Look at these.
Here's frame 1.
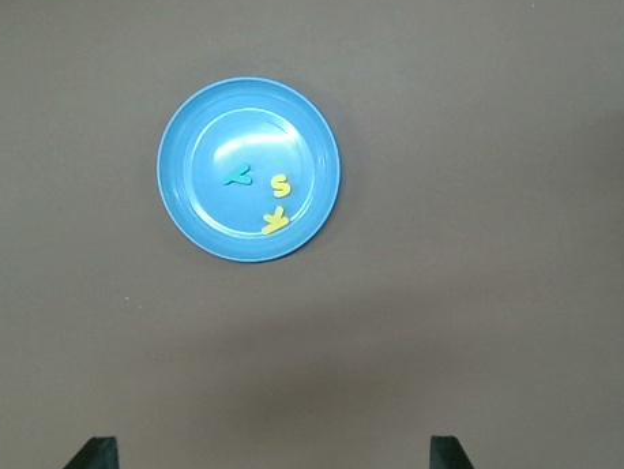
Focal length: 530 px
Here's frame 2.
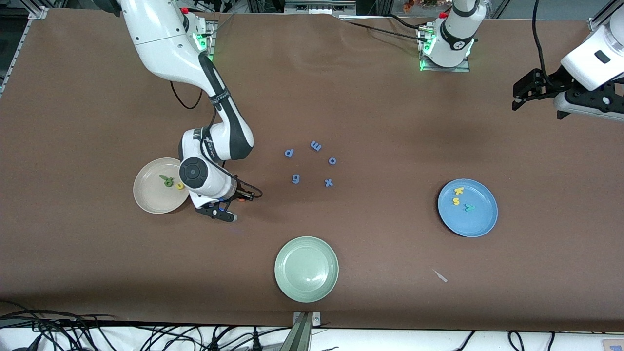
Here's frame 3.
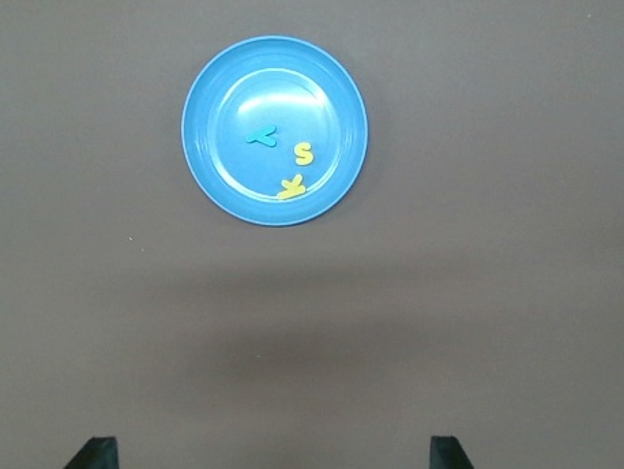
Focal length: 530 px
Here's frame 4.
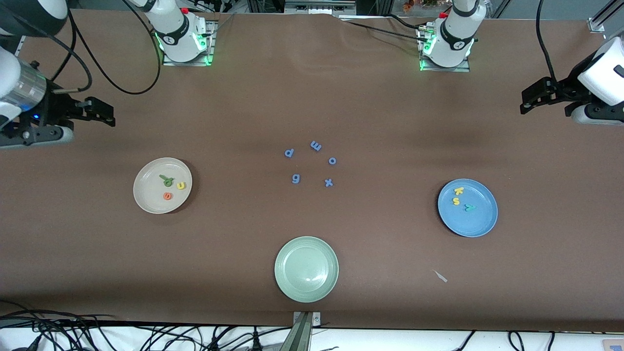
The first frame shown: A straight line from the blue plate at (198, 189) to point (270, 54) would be seven inches long.
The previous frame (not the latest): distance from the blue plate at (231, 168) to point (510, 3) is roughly fourteen inches
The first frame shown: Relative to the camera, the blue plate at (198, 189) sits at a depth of twenty-three inches.
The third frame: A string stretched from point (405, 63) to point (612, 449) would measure twenty-one inches.
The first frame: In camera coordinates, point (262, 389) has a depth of twenty-four inches.
